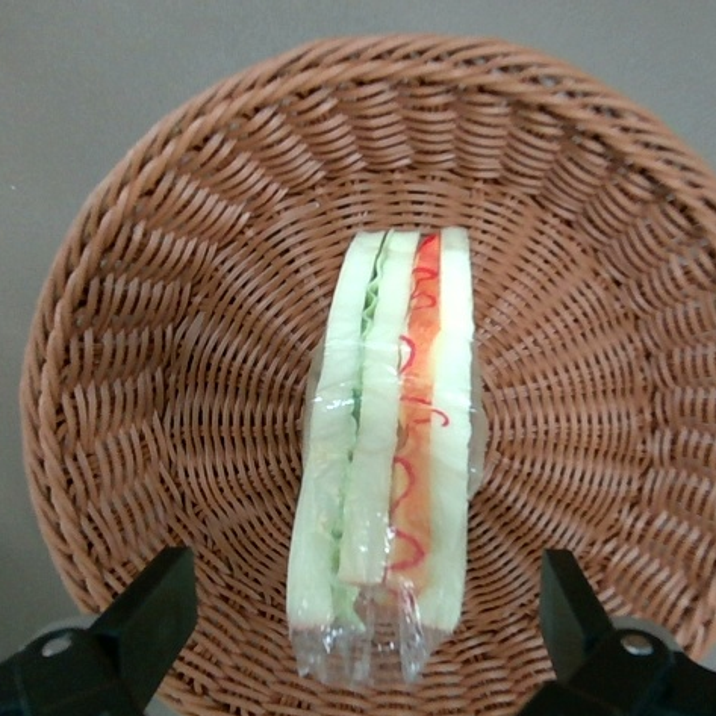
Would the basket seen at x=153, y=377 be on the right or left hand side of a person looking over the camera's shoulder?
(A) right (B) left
B
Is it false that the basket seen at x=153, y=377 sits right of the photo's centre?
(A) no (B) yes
B
